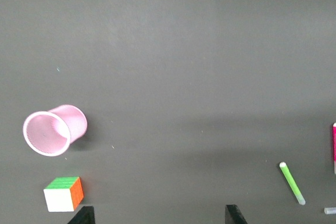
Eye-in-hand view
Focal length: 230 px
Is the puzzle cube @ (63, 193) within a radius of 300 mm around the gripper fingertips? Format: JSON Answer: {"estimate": false}
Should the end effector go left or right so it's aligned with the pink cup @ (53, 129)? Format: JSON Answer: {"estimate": "left"}
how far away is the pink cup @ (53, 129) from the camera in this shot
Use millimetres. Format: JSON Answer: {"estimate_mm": 515}
